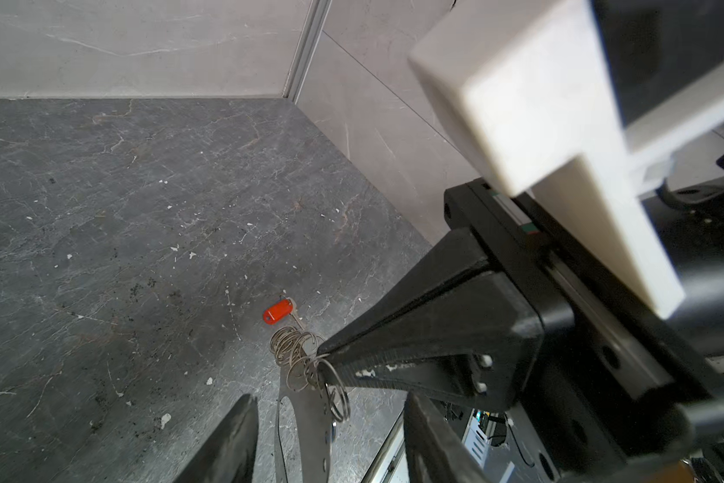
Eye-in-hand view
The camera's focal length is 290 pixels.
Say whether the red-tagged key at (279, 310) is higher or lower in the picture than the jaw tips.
Higher
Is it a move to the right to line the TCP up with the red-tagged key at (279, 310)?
No
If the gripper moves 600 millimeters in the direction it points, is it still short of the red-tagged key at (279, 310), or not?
No
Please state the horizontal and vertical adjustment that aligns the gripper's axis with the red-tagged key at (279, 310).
Left: 73 millimeters and down: 181 millimeters
